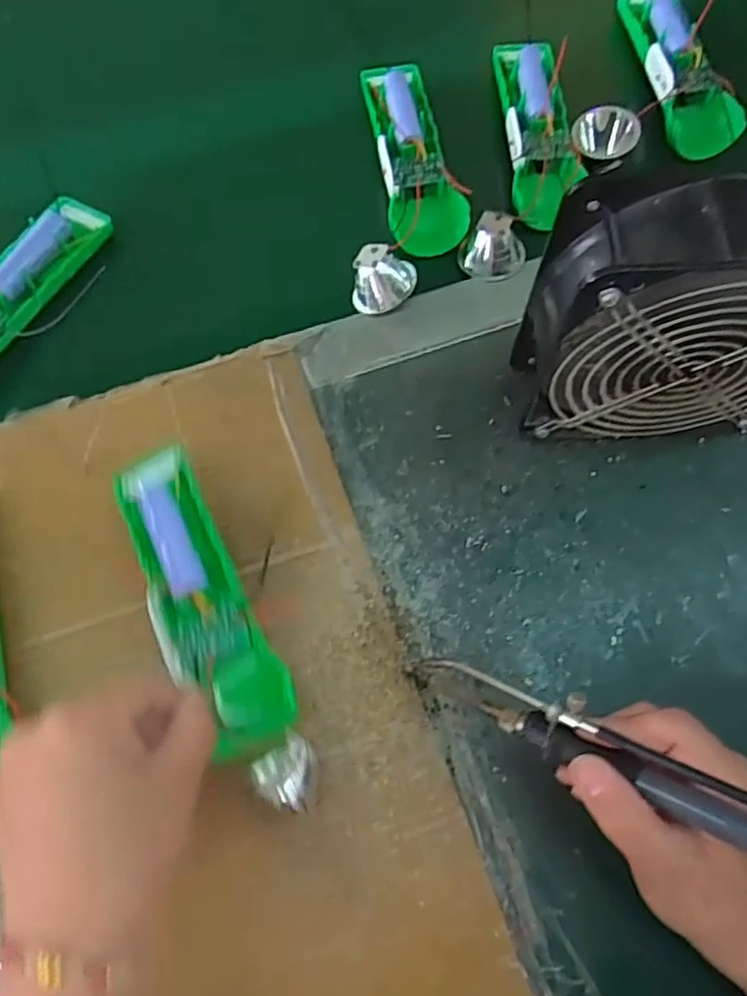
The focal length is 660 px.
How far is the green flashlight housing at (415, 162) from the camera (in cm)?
43.6
